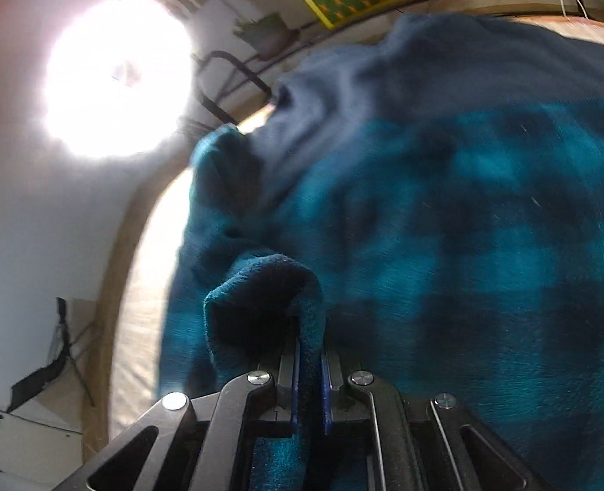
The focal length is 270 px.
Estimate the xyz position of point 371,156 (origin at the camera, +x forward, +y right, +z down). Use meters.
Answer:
(0.151, 0.041, -0.052)

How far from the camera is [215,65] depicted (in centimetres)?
83.8

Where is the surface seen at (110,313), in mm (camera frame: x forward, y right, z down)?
(1545, -1370, 473)

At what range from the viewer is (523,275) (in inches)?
3.23

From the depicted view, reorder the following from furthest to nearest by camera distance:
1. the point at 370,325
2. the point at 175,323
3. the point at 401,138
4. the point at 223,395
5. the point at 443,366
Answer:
the point at 175,323
the point at 401,138
the point at 370,325
the point at 443,366
the point at 223,395

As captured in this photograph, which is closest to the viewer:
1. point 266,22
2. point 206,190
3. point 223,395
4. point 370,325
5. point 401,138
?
point 223,395

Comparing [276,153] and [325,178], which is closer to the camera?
[325,178]

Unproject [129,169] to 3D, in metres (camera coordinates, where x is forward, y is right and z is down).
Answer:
(2.122, -1.628, -0.729)

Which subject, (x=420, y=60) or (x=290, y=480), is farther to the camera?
(x=420, y=60)

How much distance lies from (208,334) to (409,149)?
14.0 cm

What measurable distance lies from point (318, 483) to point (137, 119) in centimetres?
58.2

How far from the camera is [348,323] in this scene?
124mm

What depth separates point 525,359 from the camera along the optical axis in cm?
6.9

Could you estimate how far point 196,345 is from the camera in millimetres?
150

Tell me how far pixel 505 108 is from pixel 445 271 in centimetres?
10.2

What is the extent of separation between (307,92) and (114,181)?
2.592m

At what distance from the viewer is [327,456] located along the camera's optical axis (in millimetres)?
97

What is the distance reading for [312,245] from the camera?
0.158m

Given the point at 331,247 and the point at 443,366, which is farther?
the point at 331,247

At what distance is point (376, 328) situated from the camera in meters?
0.115

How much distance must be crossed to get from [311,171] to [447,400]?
161 millimetres

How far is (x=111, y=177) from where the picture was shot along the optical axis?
2031 millimetres
